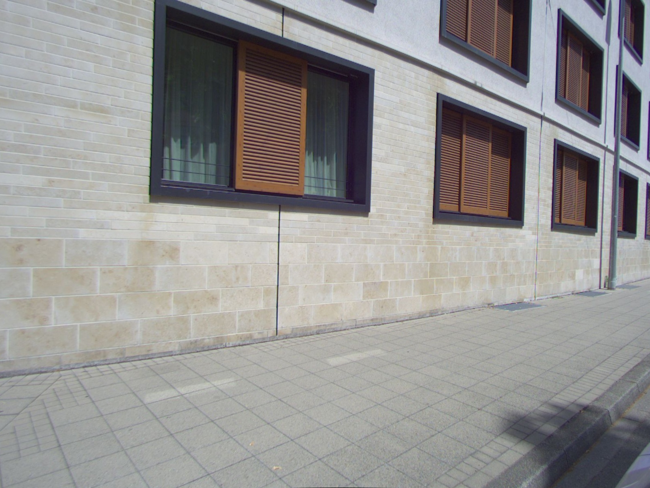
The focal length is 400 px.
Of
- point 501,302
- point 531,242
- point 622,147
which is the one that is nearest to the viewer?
point 501,302

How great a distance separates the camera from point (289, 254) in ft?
17.5

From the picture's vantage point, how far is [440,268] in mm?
6933

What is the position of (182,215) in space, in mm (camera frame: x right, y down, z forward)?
(-1597, -307, 4603)

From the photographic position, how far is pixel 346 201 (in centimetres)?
617

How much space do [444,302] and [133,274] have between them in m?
4.96

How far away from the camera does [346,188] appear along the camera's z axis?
6.17 metres

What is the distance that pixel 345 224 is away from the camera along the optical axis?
579cm

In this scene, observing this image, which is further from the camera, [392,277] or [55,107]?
[392,277]

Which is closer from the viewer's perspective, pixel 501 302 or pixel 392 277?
pixel 392 277

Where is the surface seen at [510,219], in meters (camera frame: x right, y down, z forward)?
(3.83, -0.48, 8.16)

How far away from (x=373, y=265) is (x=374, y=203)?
2.99 ft

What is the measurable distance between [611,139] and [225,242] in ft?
40.2

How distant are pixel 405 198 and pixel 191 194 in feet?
10.9

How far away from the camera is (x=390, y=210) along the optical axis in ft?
20.6

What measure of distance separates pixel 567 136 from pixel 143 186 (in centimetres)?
975

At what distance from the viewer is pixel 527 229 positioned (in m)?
8.59

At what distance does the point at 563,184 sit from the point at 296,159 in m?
7.98

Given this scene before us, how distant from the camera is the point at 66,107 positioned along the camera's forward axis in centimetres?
399

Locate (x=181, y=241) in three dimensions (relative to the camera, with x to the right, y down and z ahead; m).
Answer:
(-1.60, -0.03, 4.61)

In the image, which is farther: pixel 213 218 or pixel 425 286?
pixel 425 286

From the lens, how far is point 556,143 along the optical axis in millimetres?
9236

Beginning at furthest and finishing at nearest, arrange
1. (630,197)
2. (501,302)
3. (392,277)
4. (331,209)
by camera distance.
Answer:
(630,197)
(501,302)
(392,277)
(331,209)
